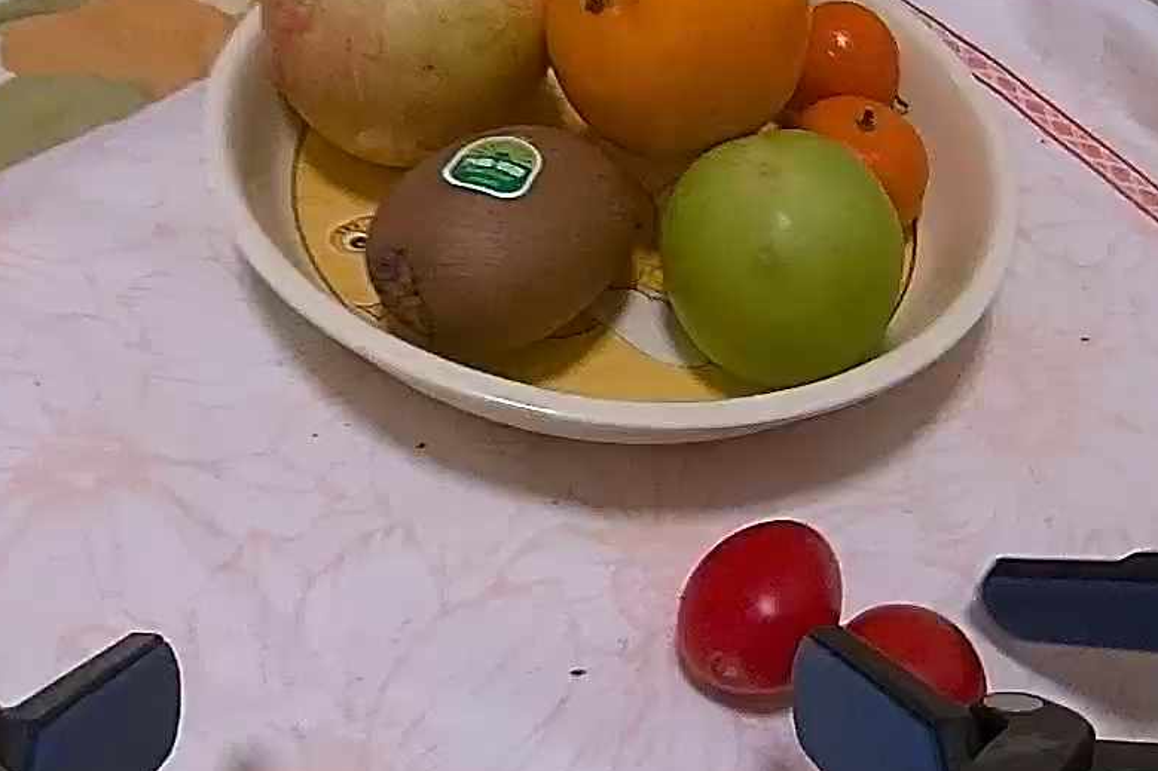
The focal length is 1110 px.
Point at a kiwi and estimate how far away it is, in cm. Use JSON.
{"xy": [504, 232], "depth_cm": 21.7}
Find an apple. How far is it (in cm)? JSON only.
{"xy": [785, 239], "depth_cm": 21.2}
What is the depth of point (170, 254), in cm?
26.5
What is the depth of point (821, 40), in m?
0.271
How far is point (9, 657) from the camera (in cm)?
20.1
